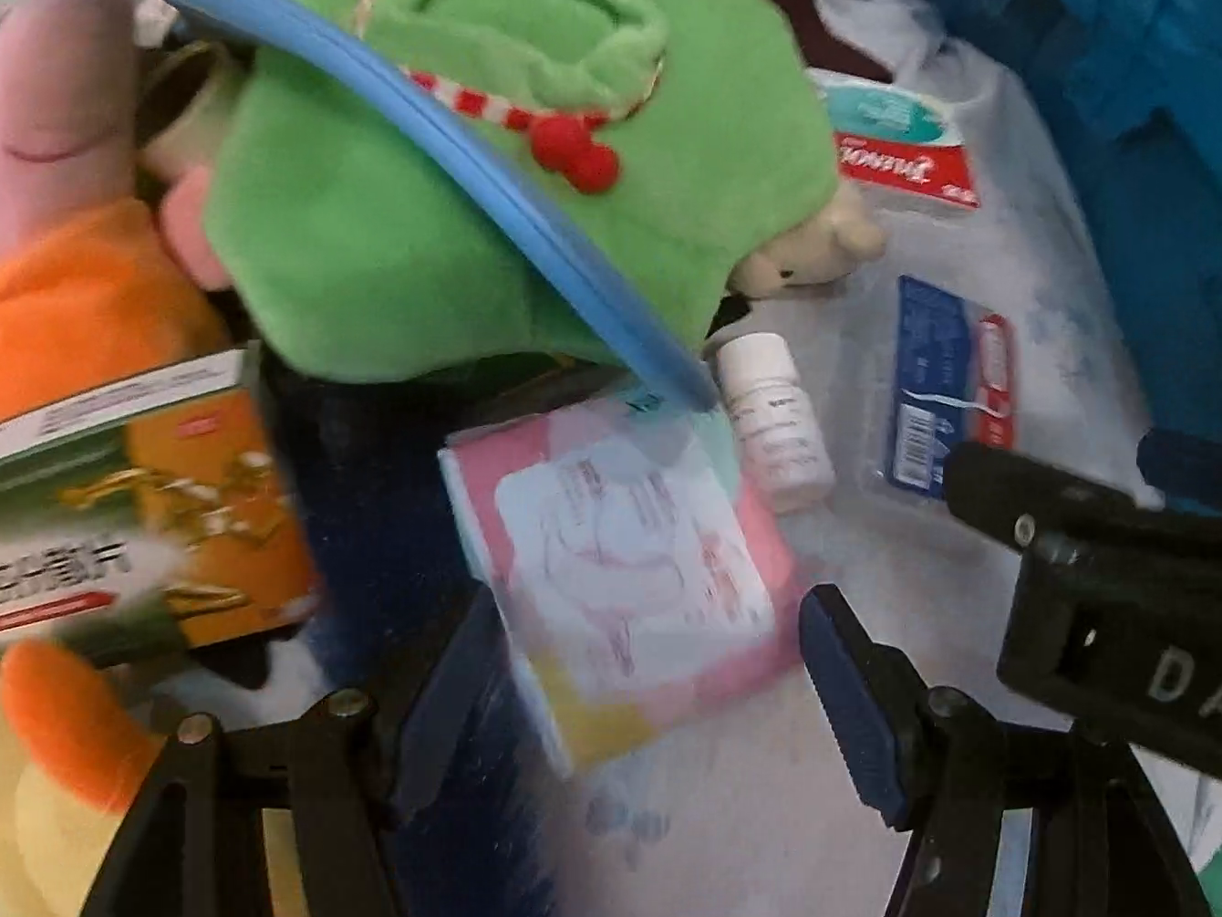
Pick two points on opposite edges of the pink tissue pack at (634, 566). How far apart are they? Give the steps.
True size: about 7.3 cm
Edges: (572, 407), (692, 716)
Apparent size = sqrt((692 - 572)^2 + (716 - 407)^2) = 331 px
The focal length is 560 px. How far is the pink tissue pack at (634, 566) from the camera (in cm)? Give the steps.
Distance from the camera = focal length * true size / apparent size = 560 * 7.3 / 331 = 12.4 cm
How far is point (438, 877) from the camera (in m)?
0.12
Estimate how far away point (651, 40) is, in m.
0.12
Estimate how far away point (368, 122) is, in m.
0.10
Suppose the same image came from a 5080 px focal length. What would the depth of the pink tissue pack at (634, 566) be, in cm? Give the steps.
Distance from the camera = focal length * true size / apparent size = 5080 * 7.3 / 331 = 112.0 cm
